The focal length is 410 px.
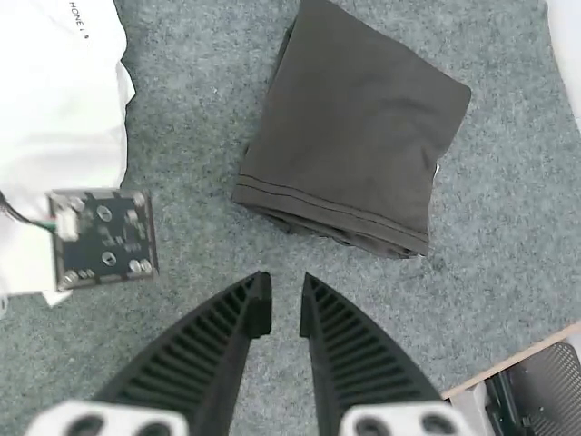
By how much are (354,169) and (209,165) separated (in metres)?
0.11

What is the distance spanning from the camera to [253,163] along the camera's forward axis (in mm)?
280

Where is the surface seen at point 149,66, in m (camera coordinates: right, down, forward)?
(-0.105, -0.107, 0.289)

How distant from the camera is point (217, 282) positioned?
29.2 cm

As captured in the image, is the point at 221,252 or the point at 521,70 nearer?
the point at 221,252

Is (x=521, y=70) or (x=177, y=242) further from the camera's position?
(x=521, y=70)

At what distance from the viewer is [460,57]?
36.0cm

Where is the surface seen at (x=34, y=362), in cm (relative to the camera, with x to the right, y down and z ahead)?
(-16.6, 9.0, 25.6)

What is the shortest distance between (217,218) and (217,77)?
104mm

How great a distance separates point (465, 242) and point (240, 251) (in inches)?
7.60

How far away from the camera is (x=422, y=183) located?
0.33 m

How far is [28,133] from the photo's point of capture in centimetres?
25.0

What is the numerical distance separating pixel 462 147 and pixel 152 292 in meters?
0.28

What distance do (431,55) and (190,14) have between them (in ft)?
0.66

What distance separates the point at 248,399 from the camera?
29.1cm

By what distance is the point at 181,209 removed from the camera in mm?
288

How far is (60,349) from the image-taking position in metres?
0.26

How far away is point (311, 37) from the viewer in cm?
30.6

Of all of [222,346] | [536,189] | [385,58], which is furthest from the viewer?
[536,189]

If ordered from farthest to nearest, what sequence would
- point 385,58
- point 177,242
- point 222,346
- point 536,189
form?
1. point 536,189
2. point 385,58
3. point 177,242
4. point 222,346

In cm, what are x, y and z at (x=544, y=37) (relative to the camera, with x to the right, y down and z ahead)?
(23.2, -17.1, 38.7)

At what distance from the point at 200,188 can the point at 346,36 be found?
0.528 feet

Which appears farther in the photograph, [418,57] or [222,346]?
[418,57]
